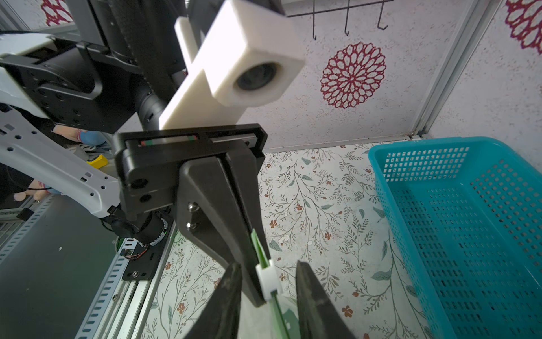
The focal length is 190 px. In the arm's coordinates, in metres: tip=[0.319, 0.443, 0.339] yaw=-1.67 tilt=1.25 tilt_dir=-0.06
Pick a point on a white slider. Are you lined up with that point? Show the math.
White slider: at (268, 279)
Going straight down, the gripper lands at: (270, 274)
Error right in the picture ≈ -0.001 m
Error up in the picture ≈ -0.002 m
Picture right, in the arm's axes = (cos(yaw), sin(yaw)) = (cos(-1.67), sin(-1.67)) = (-0.099, -0.995)
Picture up, in the arm's axes = (-sin(yaw), cos(yaw)) = (0.995, -0.099)
Move = error right × picture right + error up × picture up = -0.001 × (-0.099, -0.995) + (-0.002) × (0.995, -0.099) = (-0.002, 0.001) m
Target = tip + move = (0.319, 0.443) + (-0.002, 0.001) = (0.317, 0.444) m
Length of the move = √((-0.002)² + 0.001²) = 0.002 m
Lined up (within 0.02 m)? 0.002 < 0.02, so yes
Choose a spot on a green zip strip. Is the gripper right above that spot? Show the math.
Green zip strip: at (258, 247)
Going straight down, the gripper lands at: (270, 274)
Error right in the picture ≈ -0.006 m
Error up in the picture ≈ 0.011 m
Picture right, in the arm's axes = (cos(yaw), sin(yaw)) = (cos(-1.67), sin(-1.67)) = (-0.099, -0.995)
Picture up, in the arm's axes = (-sin(yaw), cos(yaw)) = (0.995, -0.099)
Move = error right × picture right + error up × picture up = -0.006 × (-0.099, -0.995) + 0.011 × (0.995, -0.099) = (0.012, 0.005) m
Target = tip + move = (0.319, 0.443) + (0.012, 0.005) = (0.331, 0.448) m
Length of the move = √(0.012² + 0.005²) = 0.013 m
Lined up (within 0.02 m)? 0.013 < 0.02, so yes
